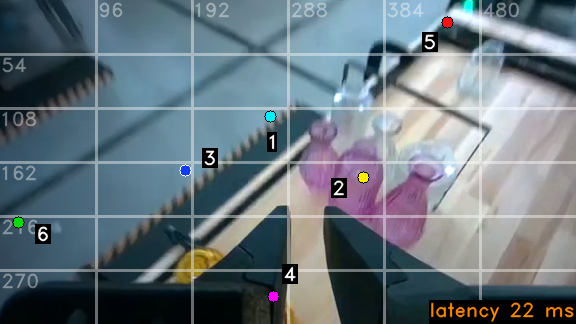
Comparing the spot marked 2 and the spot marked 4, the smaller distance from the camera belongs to the spot marked 4.
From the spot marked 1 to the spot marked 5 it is 1.18m.
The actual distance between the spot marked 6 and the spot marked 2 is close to 1.75m.
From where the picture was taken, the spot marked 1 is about 1.88m away.
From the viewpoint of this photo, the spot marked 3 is 1.64m away.
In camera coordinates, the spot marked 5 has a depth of 0.81m.
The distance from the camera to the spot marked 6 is 1.46m.
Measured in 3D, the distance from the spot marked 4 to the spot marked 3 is 1.67m.
